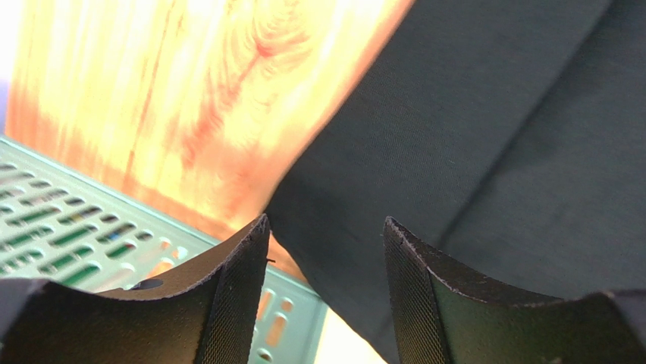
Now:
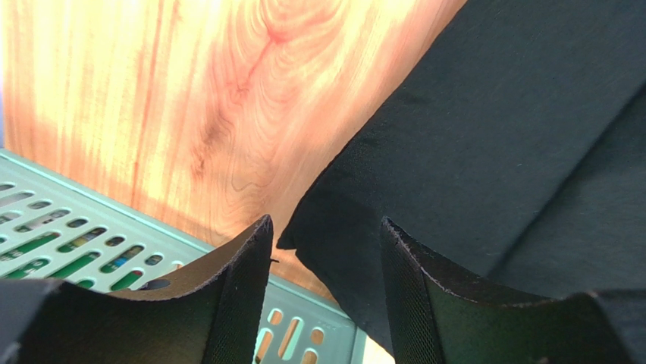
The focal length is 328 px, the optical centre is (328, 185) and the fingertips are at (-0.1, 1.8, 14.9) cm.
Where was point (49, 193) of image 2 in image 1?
[48, 176]
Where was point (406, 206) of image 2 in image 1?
[364, 193]
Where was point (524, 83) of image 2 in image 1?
[453, 97]
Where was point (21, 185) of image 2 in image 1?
[22, 167]
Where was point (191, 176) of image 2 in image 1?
[182, 165]
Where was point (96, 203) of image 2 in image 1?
[91, 187]
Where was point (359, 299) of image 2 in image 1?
[324, 274]
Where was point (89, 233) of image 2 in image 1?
[86, 212]
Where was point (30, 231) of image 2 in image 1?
[33, 207]
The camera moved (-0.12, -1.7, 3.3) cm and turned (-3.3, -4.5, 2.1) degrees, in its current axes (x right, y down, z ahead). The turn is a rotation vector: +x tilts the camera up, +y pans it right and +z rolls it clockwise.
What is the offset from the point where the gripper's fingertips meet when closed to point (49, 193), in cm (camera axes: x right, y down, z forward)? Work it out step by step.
Same point in image 1: (48, 176)
Lens distortion: small
With the camera's turn undone = (48, 176) rotated by (3.3, 4.5, -2.1) degrees = (89, 167)
Shift in x = 89 - 49 = 40 px
Pixels from centre = 89 - 328 = -239 px
Depth = (focal length × move right - pixels from centre × move ahead) / shift = (328 × (-0.12) - (-239) × 3.3) / 40 = (-39.36 - (-788.7)) / 40 = 749.34 / 40 = 18.7 cm
Right of the camera ≈ -16.1 cm
Down from the camera ≈ 0.5 cm
From the fingertips = (right, down, depth) - fingertips = (-16.1, 0.5, 18.7) - (-0.1, 1.8, 14.9) = (-16.0, -1.3, 3.8) cm
Is that point where the fingertips would close? no
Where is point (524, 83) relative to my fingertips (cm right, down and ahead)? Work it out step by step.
Same point in image 1: (453, 97)
Lens distortion: small
With the camera's turn undone = (453, 97) rotated by (3.3, 4.5, -2.1) degrees = (482, 68)
Shift in x = 482 - 524 = -42 px
Pixels from centre = 482 - 328 = 154 px
Depth = (focal length × move right - pixels from centre × move ahead) / shift = (328 × (-0.12) - 154 × 3.3) / (-42) = (-39.36 - 508.2) / (-42) = -547.56 / (-42) = 13.0 cm
Right of the camera = (x - centre x) × depth / focal length = (524 - 328) × 13.0 / 328 = 7.8 cm
Down from the camera = (y - centre y) × depth / focal length = (83 - 185) × 13.0 / 328 = -4.0 cm
From the fingertips = (right, down, depth) - fingertips = (7.8, -4.0, 13.0) - (-0.1, 1.8, 14.9) = (7.9, -5.8, -1.9) cm
Is that point where the fingertips would close? no
